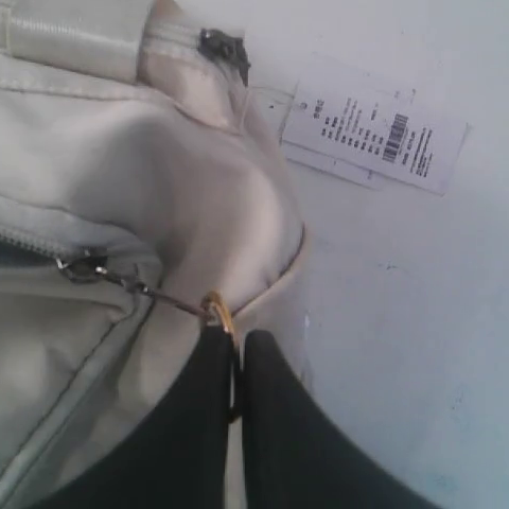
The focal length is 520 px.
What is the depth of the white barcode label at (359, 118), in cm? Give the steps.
Real size: about 10.8 cm
Endpoints: (296, 97), (459, 152)
Apparent size = sqrt((459 - 296)^2 + (152 - 97)^2) = 172 px
Depth = focal length * real size / apparent size = 520 * 10.8 / 172 = 32.7 cm
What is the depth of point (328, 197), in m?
0.325
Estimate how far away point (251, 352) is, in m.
0.104
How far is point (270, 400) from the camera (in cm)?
8.7
